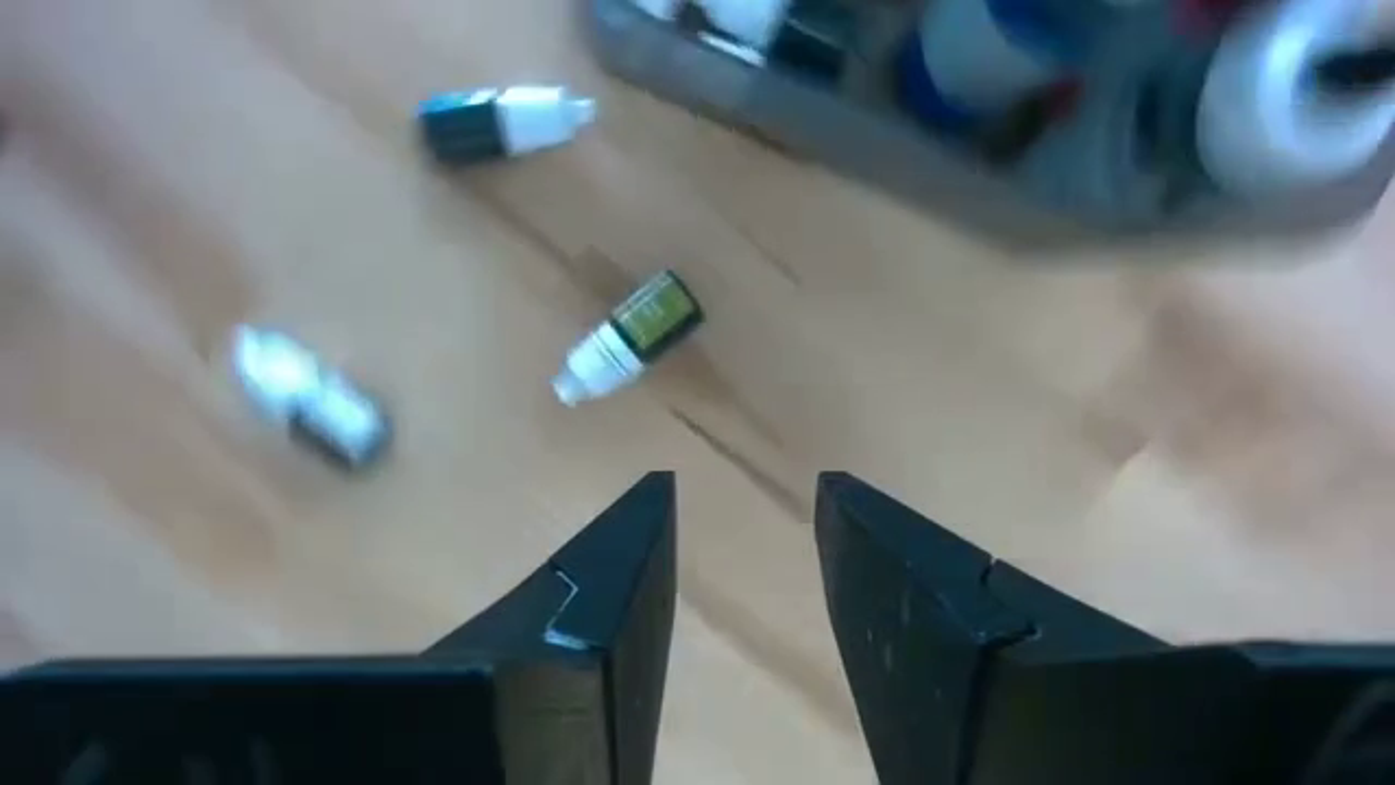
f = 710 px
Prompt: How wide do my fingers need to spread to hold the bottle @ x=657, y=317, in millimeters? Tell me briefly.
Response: A grasp on the bottle @ x=657, y=317 requires a jaw opening of about 16 mm.

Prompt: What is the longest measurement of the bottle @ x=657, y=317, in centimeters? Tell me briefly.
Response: Taking its longest dimension, the bottle @ x=657, y=317 measures about 5 cm.

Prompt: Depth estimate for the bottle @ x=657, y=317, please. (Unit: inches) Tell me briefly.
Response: The bottle @ x=657, y=317 sits 8 in from the camera.

